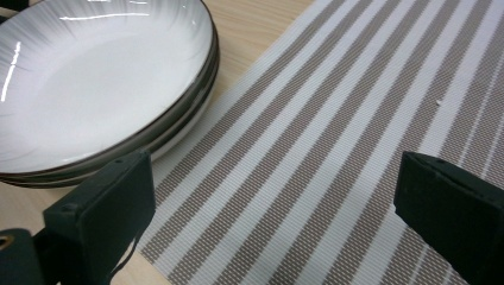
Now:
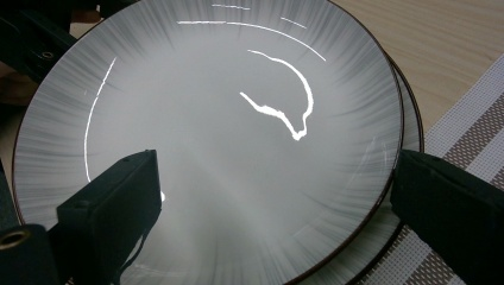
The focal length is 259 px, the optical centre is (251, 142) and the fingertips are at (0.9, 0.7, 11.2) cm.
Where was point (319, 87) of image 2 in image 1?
[179, 45]
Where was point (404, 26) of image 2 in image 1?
[243, 4]
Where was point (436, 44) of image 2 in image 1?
[263, 13]
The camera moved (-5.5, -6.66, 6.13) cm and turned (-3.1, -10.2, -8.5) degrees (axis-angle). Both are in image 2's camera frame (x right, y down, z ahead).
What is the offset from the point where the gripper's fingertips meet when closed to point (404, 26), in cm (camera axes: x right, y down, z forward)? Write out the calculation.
In image 1: (243, 4)
Lens distortion: small
Corrected for the turn = (243, 4) rotated by (3.1, 10.2, 8.5) degrees = (312, -13)
Shift in x = 312 - 404 = -92 px
Pixels from centre = 312 - 251 = 61 px
Depth = (focal length × move right - pixels from centre × move ahead) / shift = (259 × (-5.5) - 61 × 6.13) / (-92) = (-1424.5 - 373.93) / (-92) = -1798.43 / (-92) = 19.5 cm
Right of the camera ≈ 11.7 cm
Down from the camera ≈ -8.8 cm
From the fingertips = (right, down, depth) - fingertips = (11.7, -8.8, 19.5) - (0.9, 0.7, 11.2) = (10.8, -9.5, 8.3) cm
Between the fingers? no
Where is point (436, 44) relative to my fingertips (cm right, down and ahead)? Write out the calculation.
In image 1: (263, 13)
Lens distortion: small
Corrected for the turn = (263, 13) rotated by (3.1, 10.2, 8.5) degrees = (332, -3)
Shift in x = 332 - 436 = -104 px
Pixels from centre = 332 - 251 = 81 px
Depth = (focal length × move right - pixels from centre × move ahead) / shift = (259 × (-5.5) - 81 × 6.13) / (-104) = (-1424.5 - 496.53) / (-104) = -1921.03 / (-104) = 18.5 cm
Right of the camera ≈ 13.4 cm
Down from the camera ≈ -7.1 cm
From the fingertips = (right, down, depth) - fingertips = (13.4, -7.1, 18.5) - (0.9, 0.7, 11.2) = (12.5, -7.8, 7.3) cm
Between the fingers? no
